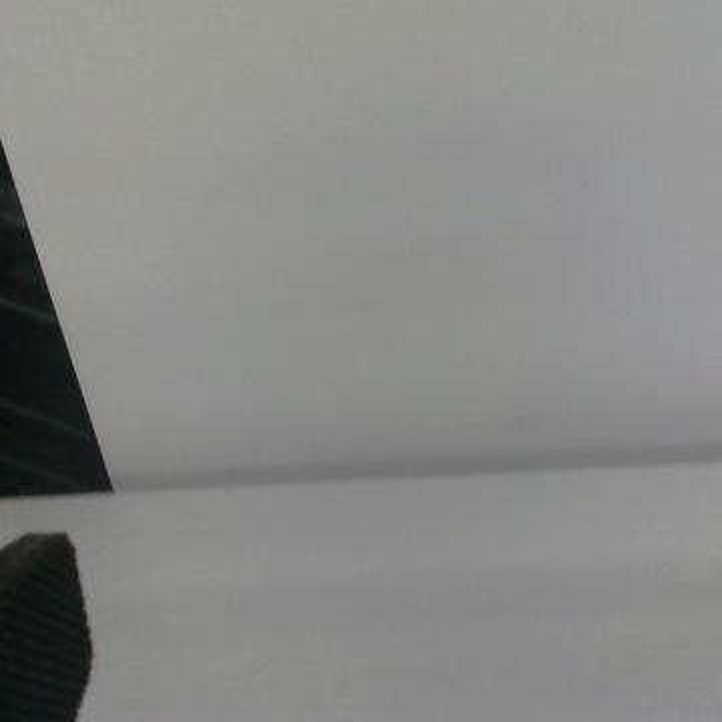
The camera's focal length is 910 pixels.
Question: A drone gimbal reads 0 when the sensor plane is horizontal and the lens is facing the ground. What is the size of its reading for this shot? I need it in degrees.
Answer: approx. 60°

